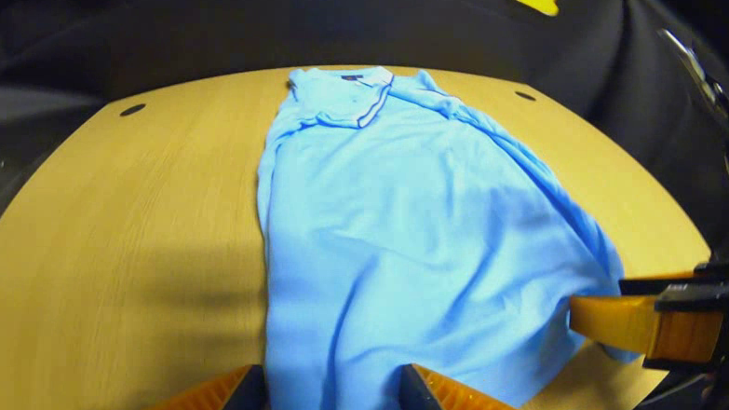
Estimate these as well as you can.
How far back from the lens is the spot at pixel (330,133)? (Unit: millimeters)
roughly 322 mm
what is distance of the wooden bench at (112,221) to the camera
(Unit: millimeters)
roughly 201 mm
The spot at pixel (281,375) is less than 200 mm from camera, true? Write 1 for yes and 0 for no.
1
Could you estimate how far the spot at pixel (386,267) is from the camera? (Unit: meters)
roughly 0.185 m
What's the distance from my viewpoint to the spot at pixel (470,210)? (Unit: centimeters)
roughly 23.9 cm
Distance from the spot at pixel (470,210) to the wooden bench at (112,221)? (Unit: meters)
roughly 0.316 m
